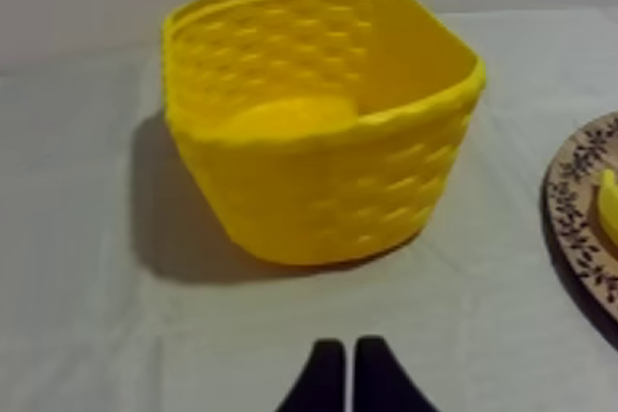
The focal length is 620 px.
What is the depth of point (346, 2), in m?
0.494
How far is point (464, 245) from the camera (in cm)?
40.3
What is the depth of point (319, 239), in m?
0.365
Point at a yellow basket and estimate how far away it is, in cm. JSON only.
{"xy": [327, 80], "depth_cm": 53.5}
